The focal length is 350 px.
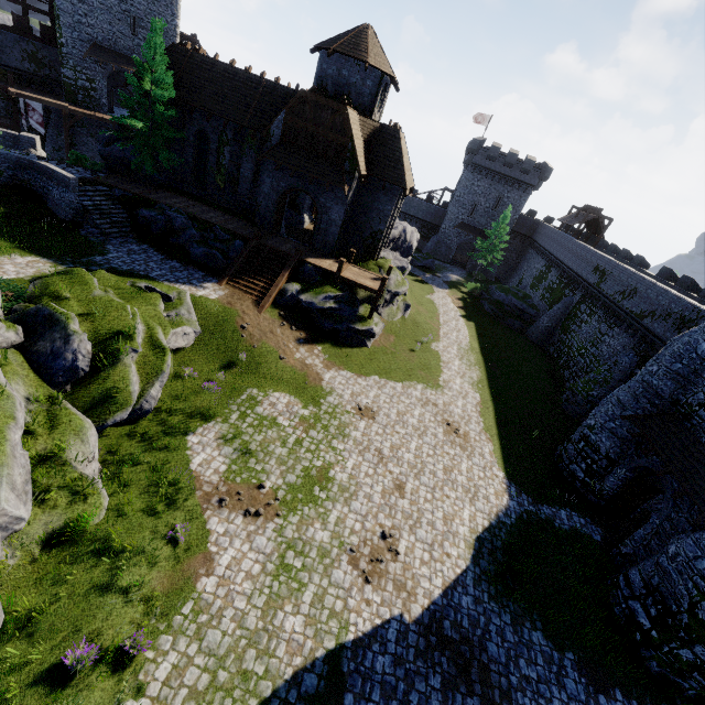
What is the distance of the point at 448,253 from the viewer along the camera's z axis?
188 ft

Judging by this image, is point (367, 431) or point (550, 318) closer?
point (367, 431)

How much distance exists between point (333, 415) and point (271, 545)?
716cm

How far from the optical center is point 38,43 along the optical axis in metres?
33.3

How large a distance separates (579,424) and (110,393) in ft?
95.2

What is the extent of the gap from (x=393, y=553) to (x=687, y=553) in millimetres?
10721

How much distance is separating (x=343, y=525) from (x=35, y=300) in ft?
48.9

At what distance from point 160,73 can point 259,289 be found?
1552 cm

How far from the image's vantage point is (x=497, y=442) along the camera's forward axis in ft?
67.8

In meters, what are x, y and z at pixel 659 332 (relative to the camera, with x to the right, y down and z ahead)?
(19.84, -1.32, 22.80)

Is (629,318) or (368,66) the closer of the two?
(368,66)

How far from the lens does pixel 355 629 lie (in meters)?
10.4

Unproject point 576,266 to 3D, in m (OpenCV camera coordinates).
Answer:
(23.65, -9.12, 37.19)

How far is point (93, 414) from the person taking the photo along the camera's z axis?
1245 centimetres

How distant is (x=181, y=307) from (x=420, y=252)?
149 ft

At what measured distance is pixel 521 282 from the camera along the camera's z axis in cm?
5297

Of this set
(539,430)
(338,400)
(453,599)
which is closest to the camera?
(453,599)

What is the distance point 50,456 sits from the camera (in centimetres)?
1055

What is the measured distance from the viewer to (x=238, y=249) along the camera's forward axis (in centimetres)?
2311

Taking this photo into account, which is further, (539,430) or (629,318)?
(629,318)

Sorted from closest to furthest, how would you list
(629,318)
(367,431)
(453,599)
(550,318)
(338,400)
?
(453,599) → (367,431) → (338,400) → (629,318) → (550,318)

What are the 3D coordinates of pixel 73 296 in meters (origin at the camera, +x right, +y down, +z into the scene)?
(-11.62, -2.31, 14.66)

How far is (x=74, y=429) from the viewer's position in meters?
11.4
